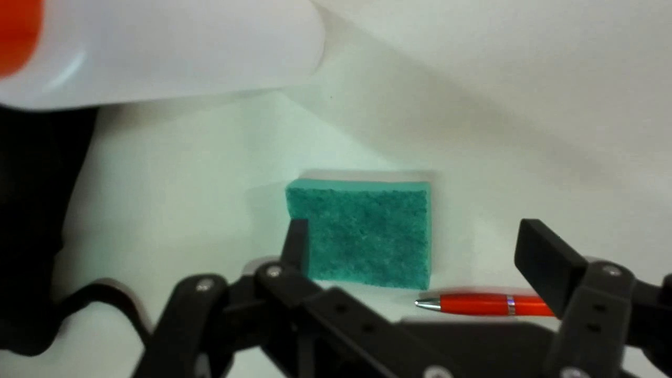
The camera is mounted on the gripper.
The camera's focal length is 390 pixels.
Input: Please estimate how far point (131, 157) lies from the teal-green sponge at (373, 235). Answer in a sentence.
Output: The distance of point (131, 157) from the teal-green sponge at (373, 235) is about 0.177 m.
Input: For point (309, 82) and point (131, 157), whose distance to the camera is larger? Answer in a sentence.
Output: Of the two, point (309, 82) and point (131, 157), the farther is point (131, 157).
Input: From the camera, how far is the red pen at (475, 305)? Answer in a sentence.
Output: The red pen at (475, 305) is at a depth of 0.221 m.
